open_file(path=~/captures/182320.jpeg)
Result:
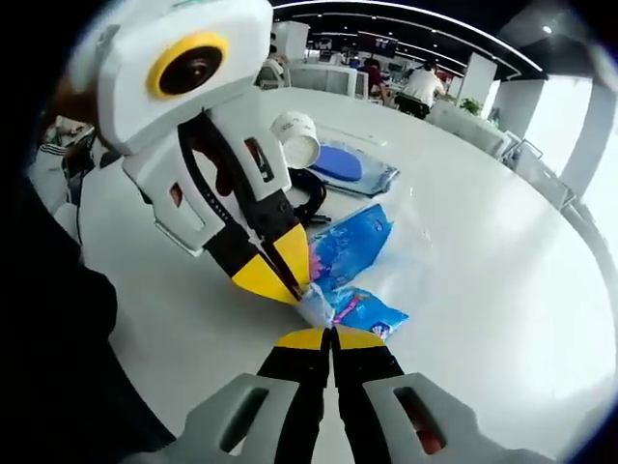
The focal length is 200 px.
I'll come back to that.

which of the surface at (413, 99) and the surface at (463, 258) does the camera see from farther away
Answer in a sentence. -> Of the pair the surface at (413, 99) and the surface at (463, 258), the one farther out is the surface at (413, 99).
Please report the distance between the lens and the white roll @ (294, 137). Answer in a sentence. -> The white roll @ (294, 137) has a depth from the camera of 239 millimeters.
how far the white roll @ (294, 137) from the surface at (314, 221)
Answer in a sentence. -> The estimated distance from the surface at (314, 221) to the white roll @ (294, 137) is 115 millimeters.
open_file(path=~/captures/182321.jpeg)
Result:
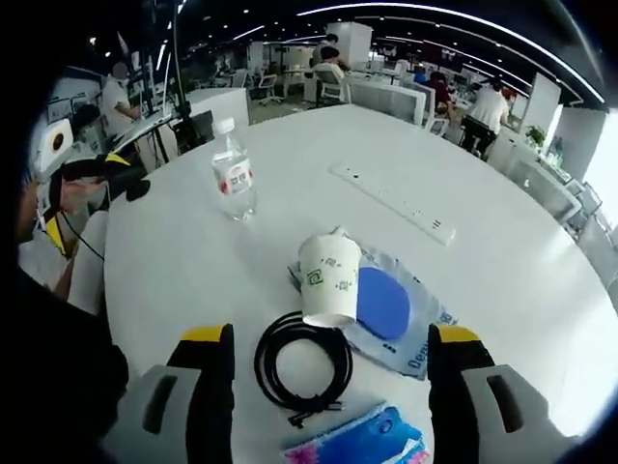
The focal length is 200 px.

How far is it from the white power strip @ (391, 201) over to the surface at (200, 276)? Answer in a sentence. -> The estimated distance from the surface at (200, 276) to the white power strip @ (391, 201) is 376 millimeters.
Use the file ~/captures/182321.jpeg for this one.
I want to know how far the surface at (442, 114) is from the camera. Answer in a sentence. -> The z-distance from the camera to the surface at (442, 114) is 1775 millimeters.
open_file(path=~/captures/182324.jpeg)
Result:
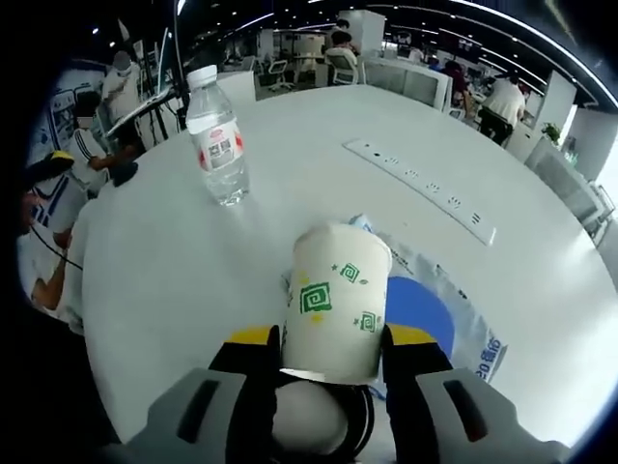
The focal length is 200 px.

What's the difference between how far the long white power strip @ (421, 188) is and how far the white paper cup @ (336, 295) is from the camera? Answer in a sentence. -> Relative to the white paper cup @ (336, 295), the long white power strip @ (421, 188) is further back by 195 millimeters.
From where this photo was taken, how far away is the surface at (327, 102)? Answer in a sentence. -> From the viewpoint of this photo, the surface at (327, 102) is 542 millimeters away.
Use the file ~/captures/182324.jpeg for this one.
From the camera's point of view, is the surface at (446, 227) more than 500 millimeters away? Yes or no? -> no
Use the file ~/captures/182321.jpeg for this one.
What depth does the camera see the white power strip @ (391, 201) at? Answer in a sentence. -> The white power strip @ (391, 201) has a depth from the camera of 399 millimeters.
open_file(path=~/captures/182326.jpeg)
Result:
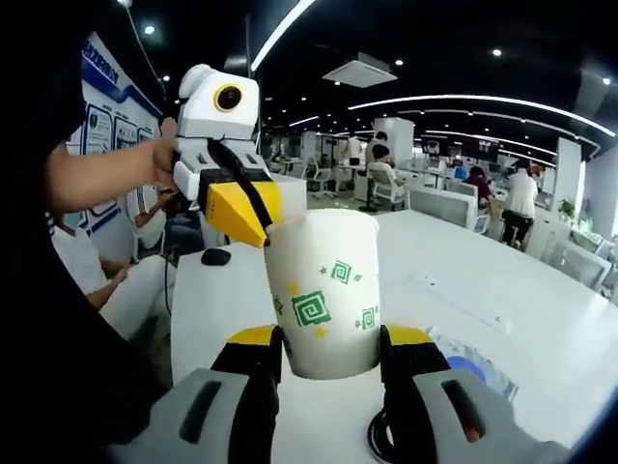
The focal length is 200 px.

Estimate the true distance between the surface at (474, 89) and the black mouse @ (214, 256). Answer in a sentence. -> Measured in 3D, the distance from the surface at (474, 89) to the black mouse @ (214, 256) is 4654 millimeters.
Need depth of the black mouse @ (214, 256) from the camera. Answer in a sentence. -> The black mouse @ (214, 256) has a depth from the camera of 558 millimeters.
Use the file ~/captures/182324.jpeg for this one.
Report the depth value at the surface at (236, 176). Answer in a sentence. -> Seen from the camera, the surface at (236, 176) lies at a depth of 226 millimeters.
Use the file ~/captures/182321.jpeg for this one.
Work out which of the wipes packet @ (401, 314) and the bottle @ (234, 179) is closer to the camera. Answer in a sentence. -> Comparing the wipes packet @ (401, 314) and the bottle @ (234, 179), the smaller distance from the camera belongs to the wipes packet.
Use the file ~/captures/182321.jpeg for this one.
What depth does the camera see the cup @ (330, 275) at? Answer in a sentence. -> The range from the camera to the cup @ (330, 275) is 197 millimeters.
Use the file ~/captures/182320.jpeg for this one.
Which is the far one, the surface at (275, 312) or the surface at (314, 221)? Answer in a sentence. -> Seen from the camera, of the surface at (275, 312) and the surface at (314, 221) the further one is the surface at (314, 221).
